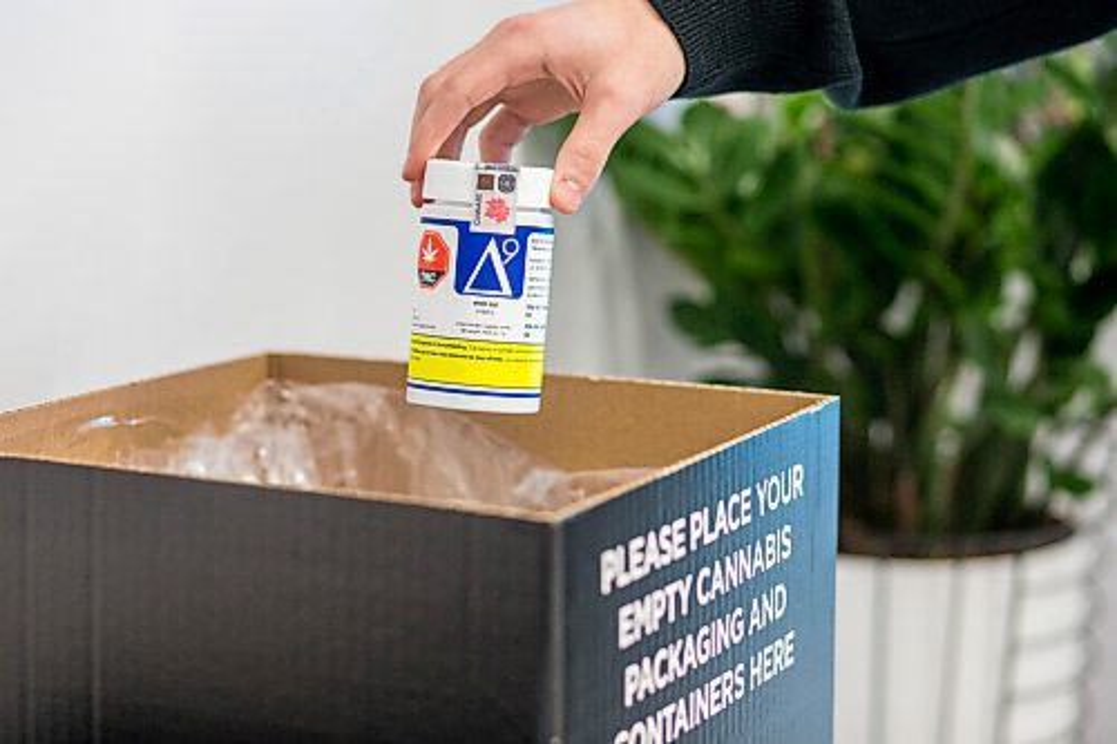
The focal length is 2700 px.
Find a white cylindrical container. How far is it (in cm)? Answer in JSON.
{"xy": [481, 287], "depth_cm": 96.7}
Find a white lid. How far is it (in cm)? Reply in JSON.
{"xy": [465, 184], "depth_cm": 96.5}
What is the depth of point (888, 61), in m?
1.171
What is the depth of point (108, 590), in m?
0.900
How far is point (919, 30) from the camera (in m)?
1.162
